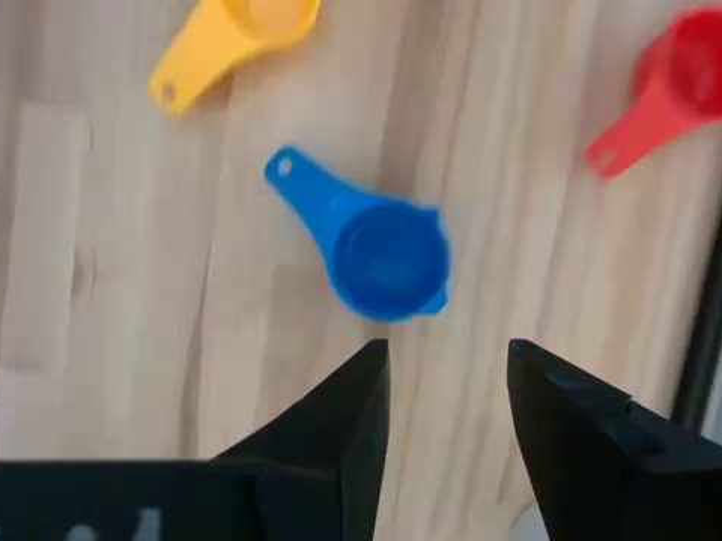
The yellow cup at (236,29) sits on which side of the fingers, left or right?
Left
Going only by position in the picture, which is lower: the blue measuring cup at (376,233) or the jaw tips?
The jaw tips
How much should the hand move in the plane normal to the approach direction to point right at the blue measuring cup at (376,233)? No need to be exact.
33 mm left, then 38 mm down
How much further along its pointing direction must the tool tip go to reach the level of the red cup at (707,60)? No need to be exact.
300 mm
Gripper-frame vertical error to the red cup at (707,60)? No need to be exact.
77 mm up
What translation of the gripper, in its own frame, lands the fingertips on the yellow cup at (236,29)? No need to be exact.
118 mm left, then 91 mm up, then 240 mm forward
